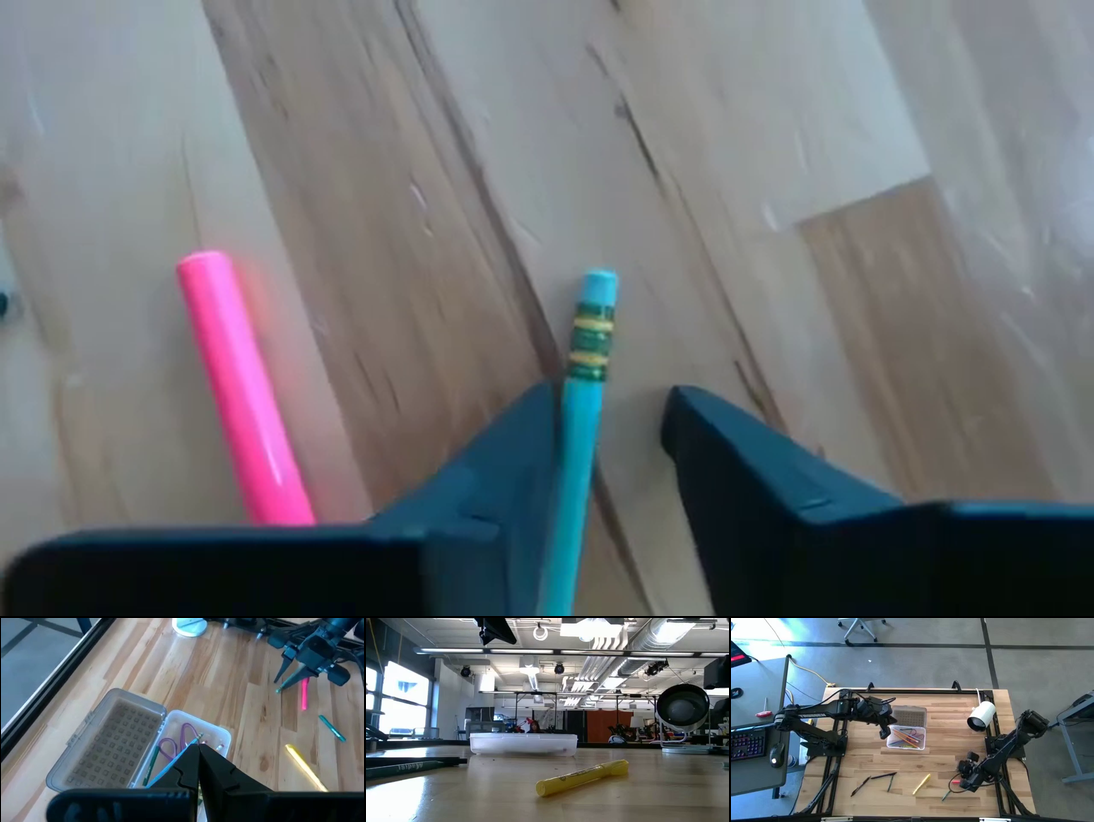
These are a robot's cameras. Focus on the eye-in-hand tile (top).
In the gripper frame, the vertical correction needed to align with the pink marker @ [241, 394] is 1.1 cm up.
From the current fingertip position, the teal pencil @ [593, 333] is reached by moving 0.4 cm left, 1.9 cm up and 0.8 cm back.
Relative to the gripper, the pink marker @ [241, 394] is on the left.
